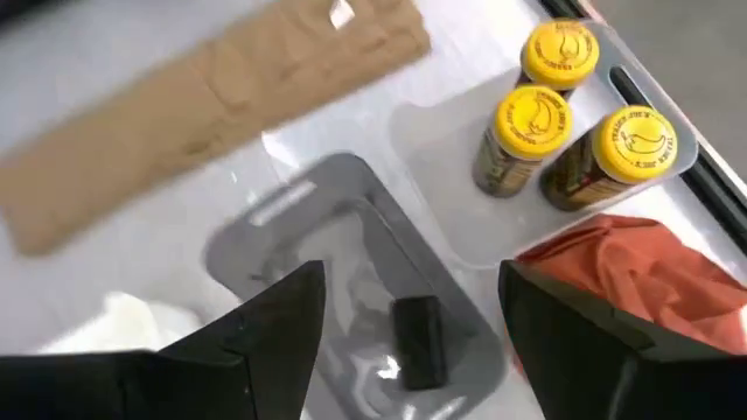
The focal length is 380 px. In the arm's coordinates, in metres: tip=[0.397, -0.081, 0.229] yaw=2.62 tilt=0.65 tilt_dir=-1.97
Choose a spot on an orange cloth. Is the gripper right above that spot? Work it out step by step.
Orange cloth: pixel (632, 268)
Where the gripper would land: (417, 302)
Gap right in the picture ≈ 0.164 m
Gap up in the picture ≈ 0.026 m
Picture right, in the arm's axes = (cos(yaw), sin(yaw)) = (cos(2.62), sin(2.62)) = (-0.867, 0.498)
Picture up, in the arm's axes = (-sin(yaw), cos(yaw)) = (-0.498, -0.867)
Move = gap right × picture right + gap up × picture up = 0.164 × (-0.867, 0.498) + 0.026 × (-0.498, -0.867) = (-0.155, 0.059) m
Target = tip + move = (0.397, -0.081) + (-0.155, 0.059) = (0.242, -0.022) m
Length of the move = √((-0.155)² + 0.059²) = 0.166 m
Lined up (within 0.02 m)? 0.166 ≥ 0.02, so no
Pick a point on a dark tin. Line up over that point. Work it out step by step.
Dark tin: pixel (417, 338)
Where the gripper would land: (417, 302)
Gap right in the picture ≈ 0.000 m
Gap up in the picture ≈ -0.023 m
Picture right, in the arm's axes = (cos(yaw), sin(yaw)) = (cos(2.62), sin(2.62)) = (-0.867, 0.498)
Picture up, in the arm's axes = (-sin(yaw), cos(yaw)) = (-0.498, -0.867)
Move = gap right × picture right + gap up × picture up = 0.000 × (-0.867, 0.498) + (-0.023) × (-0.498, -0.867) = (0.011, 0.020) m
Target = tip + move = (0.397, -0.081) + (0.011, 0.020) = (0.408, -0.061) m
Length of the move = √(0.011² + 0.020²) = 0.023 m
Already lined up (within 0.02 m)? 0.023 ≥ 0.02, so no
